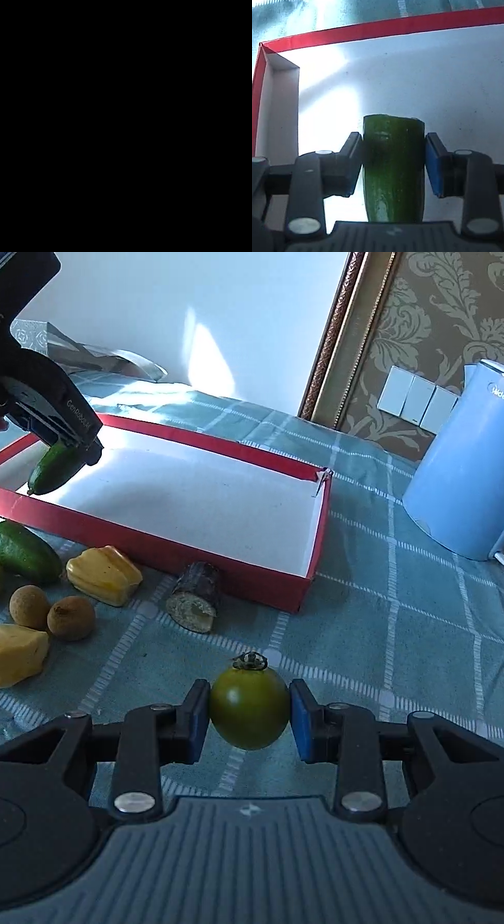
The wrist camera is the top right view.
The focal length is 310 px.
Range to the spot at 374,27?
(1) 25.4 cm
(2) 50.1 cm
(1)
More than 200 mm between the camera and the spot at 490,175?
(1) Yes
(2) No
(2)
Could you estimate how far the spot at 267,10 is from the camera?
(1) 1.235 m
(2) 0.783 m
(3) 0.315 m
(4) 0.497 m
(3)
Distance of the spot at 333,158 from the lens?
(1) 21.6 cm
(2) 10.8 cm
(2)
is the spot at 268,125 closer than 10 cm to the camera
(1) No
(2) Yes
(1)
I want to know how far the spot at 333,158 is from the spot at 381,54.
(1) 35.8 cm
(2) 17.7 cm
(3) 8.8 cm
(2)
